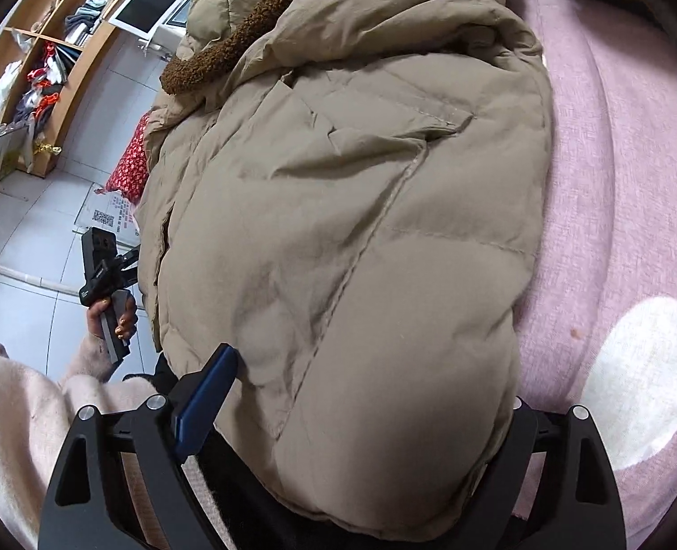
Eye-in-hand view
At what distance from the camera does the point at (x=138, y=164) appear? Use millimeters. A rough figure will do.
548
Which one is more in the foreground, the point at (x=561, y=282) or the point at (x=101, y=348)?
point at (x=561, y=282)
Is the point at (x=429, y=420) nearer the camera than the point at (x=113, y=330), or is it the reverse?
point at (x=429, y=420)
How far away does the point at (x=138, y=136) sit from the point where this was shot? Use millimeters. A rough figure will do.
531
Distance of the point at (x=114, y=150) from the lens? Use millimeters. A rough figure will do.
1134
